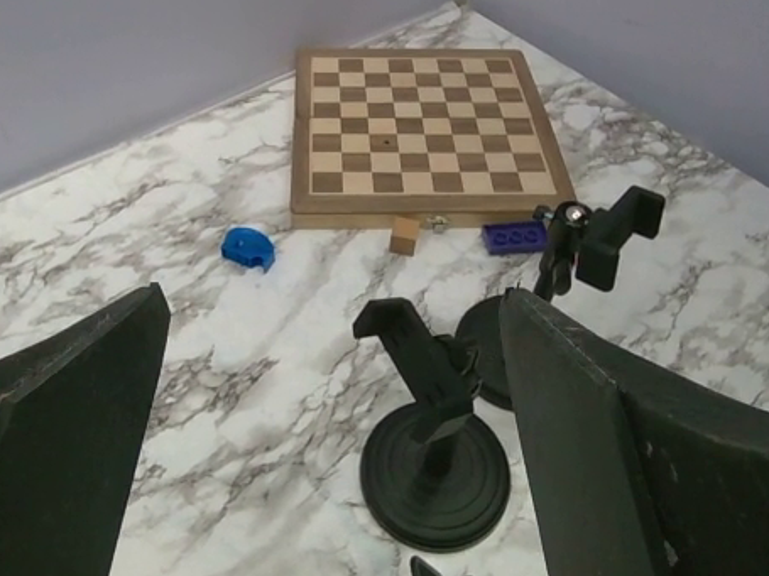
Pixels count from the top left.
Do you need to move left to be aligned with the stand at x=433, y=463? True or false? false
How much more must the gripper move forward for its fingers to be level with the stand at x=433, y=463? Tell me briefly. That'd be 91 millimeters.
